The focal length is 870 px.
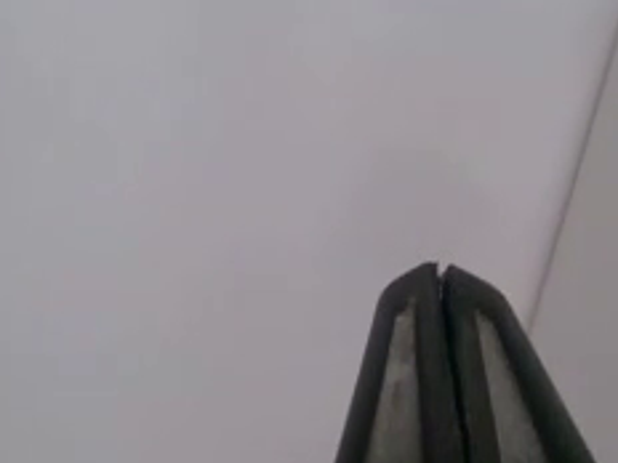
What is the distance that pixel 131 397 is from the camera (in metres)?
0.75

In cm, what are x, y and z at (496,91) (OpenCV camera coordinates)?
(12.1, -8.9, 56.7)

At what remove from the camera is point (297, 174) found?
61.5 cm

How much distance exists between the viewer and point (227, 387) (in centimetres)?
73.3

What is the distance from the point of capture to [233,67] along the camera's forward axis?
0.58m

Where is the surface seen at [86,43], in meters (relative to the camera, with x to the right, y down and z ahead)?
(-0.141, -0.117, 0.579)

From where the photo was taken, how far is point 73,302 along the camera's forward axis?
0.70 metres

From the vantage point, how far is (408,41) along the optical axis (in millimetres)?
557

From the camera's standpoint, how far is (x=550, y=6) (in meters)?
0.54

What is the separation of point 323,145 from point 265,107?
46mm

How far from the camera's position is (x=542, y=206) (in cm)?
60.8

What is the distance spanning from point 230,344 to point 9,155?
0.22m

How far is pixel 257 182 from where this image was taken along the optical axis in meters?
0.62

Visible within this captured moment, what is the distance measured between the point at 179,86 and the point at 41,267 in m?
0.19

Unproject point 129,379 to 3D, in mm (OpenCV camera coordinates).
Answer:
(-152, 126, 739)
